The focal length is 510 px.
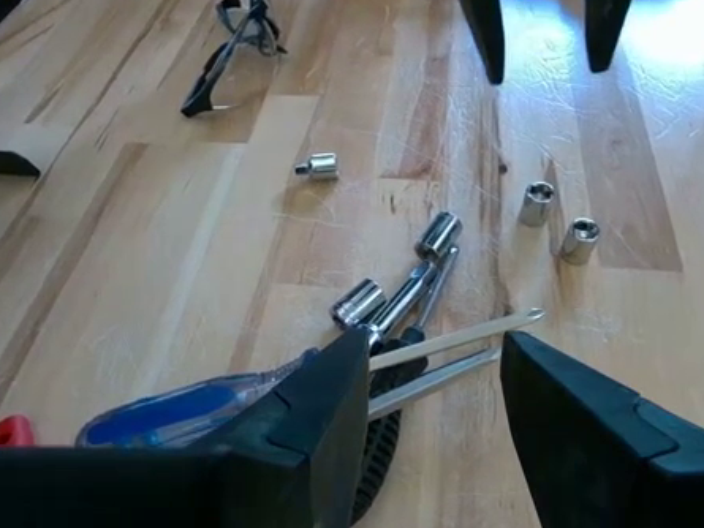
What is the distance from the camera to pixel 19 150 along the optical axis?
366mm

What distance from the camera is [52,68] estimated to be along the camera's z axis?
1.391 feet

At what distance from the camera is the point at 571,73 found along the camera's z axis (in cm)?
36.6

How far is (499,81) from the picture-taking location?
199 mm

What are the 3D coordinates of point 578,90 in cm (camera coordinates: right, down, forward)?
(16.0, -12.2, 35.3)

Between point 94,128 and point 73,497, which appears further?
point 94,128

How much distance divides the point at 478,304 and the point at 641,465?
0.692 ft

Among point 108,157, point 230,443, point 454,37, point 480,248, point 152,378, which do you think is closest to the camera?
point 230,443

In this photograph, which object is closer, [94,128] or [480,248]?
[480,248]

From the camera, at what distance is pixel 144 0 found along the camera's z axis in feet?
1.567

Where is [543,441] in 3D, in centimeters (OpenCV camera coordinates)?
(3.1, 2.9, 8.0)

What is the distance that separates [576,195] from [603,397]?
0.839ft

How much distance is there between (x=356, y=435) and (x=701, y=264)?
0.843 ft

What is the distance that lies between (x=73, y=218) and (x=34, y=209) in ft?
0.100

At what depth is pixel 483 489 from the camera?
0.693ft

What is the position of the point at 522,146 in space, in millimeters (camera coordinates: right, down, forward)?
(111, -76, 327)

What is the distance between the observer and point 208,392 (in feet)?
0.712

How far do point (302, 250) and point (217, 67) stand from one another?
0.580ft

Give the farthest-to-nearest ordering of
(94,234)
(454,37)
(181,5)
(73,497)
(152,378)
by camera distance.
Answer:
(181,5) > (454,37) > (94,234) > (152,378) > (73,497)

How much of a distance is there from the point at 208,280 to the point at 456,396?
0.147 metres

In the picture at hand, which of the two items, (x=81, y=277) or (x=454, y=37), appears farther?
(x=454, y=37)

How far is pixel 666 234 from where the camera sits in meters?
0.276

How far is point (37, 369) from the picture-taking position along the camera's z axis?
0.264m
